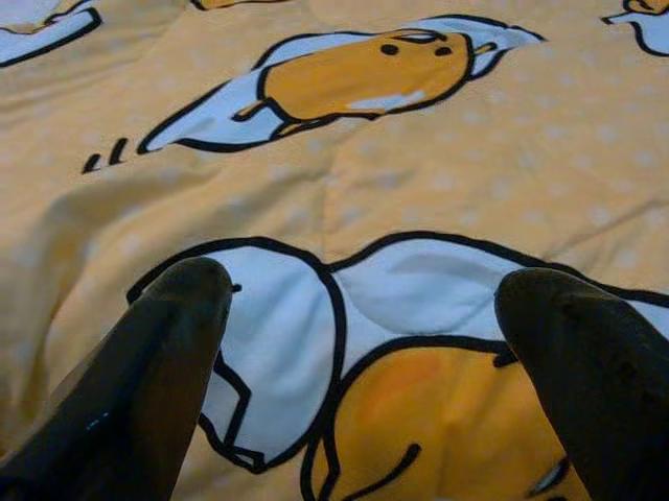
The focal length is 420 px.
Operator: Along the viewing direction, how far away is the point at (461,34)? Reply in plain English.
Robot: From the viewpoint of this photo, the point at (461,34) is 12.3 inches away.
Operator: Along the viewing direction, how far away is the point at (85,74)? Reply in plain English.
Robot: From the viewpoint of this photo, the point at (85,74) is 11.8 inches away.
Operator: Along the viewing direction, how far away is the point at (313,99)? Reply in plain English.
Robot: From the viewpoint of this photo, the point at (313,99) is 10.4 inches away.
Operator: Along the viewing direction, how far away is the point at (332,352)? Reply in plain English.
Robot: From the viewpoint of this photo, the point at (332,352) is 7.6 inches away.
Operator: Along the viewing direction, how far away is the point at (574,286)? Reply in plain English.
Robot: From the viewpoint of this photo, the point at (574,286) is 3.3 inches away.
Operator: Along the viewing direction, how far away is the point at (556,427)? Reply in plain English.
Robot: From the viewpoint of this photo, the point at (556,427) is 3.3 inches away.
